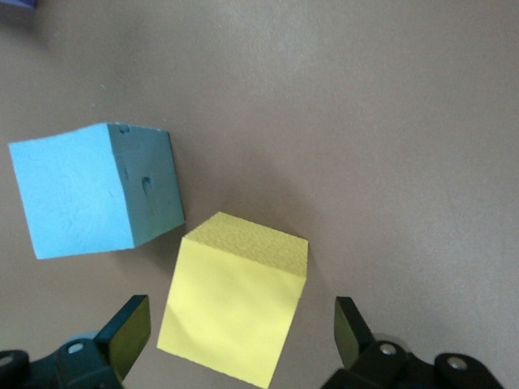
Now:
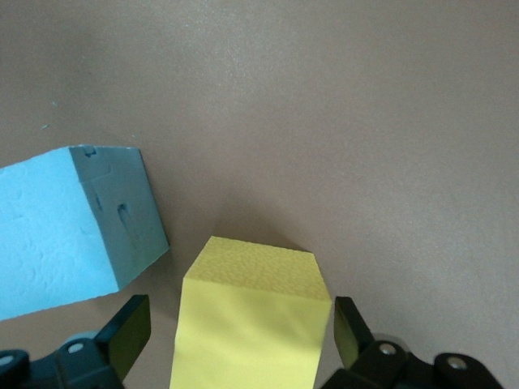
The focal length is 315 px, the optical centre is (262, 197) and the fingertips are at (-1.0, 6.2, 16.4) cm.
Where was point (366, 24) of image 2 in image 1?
[383, 35]
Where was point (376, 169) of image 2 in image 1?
[379, 172]
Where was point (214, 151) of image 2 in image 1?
[232, 140]
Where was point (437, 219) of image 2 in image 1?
[434, 225]
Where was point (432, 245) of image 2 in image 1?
[427, 250]
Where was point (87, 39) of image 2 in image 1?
[135, 33]
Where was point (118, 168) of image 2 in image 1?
[147, 146]
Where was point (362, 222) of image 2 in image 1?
[360, 219]
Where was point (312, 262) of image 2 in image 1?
[303, 247]
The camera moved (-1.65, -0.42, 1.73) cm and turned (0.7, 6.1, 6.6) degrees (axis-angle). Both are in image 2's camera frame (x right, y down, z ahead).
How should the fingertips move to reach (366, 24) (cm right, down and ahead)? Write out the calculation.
Match in image 1: (383, 35)
Lens distortion: small
With the camera's turn undone = (383, 35) rotated by (-0.7, -6.1, -6.6) degrees = (327, 34)
Disparity in x = 327 - 366 = -39 px
Pixels from centre = 327 - 262 = 65 px
Depth = (focal length × move right - pixels from centre × move ahead) / disparity = (315 × (-1.65) - 65 × 1.73) / (-39) = (-519.75 - 112.45) / (-39) = -632.2 / (-39) = 16.2 cm
Right of the camera = (x - centre x) × depth / focal length = (366 - 262) × 16.2 / 315 = 5.3 cm
Down from the camera = (y - centre y) × depth / focal length = (24 - 197) × 16.2 / 315 = -8.9 cm
From the fingertips = (right, down, depth) - fingertips = (5.3, -8.9, 16.2) - (-1.0, 6.2, 16.4) = (6.3, -15.1, -0.2) cm
Between the fingers? no
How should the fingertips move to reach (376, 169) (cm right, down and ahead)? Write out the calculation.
Match in image 1: (379, 172)
Lens distortion: small
With the camera's turn undone = (379, 172) rotated by (-0.7, -6.1, -6.6) degrees = (339, 166)
Disparity in x = 339 - 376 = -37 px
Pixels from centre = 339 - 262 = 77 px
Depth = (focal length × move right - pixels from centre × move ahead) / disparity = (315 × (-1.65) - 77 × 1.73) / (-37) = (-519.75 - 133.21) / (-37) = -652.96 / (-37) = 17.6 cm
Right of the camera = (x - centre x) × depth / focal length = (376 - 262) × 17.6 / 315 = 6.4 cm
Down from the camera = (y - centre y) × depth / focal length = (169 - 197) × 17.6 / 315 = -1.6 cm
From the fingertips = (right, down, depth) - fingertips = (6.4, -1.6, 17.6) - (-1.0, 6.2, 16.4) = (7.4, -7.8, 1.2) cm
Between the fingers? no
